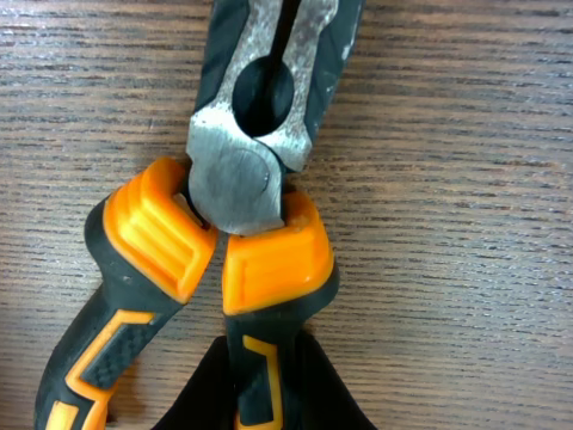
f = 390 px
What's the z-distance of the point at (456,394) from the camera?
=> About 104 mm
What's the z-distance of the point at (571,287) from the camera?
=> About 85 mm
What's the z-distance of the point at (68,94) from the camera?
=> About 67 mm
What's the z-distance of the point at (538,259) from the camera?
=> About 82 mm
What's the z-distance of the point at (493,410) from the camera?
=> About 106 mm
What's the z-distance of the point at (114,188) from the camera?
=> About 77 mm
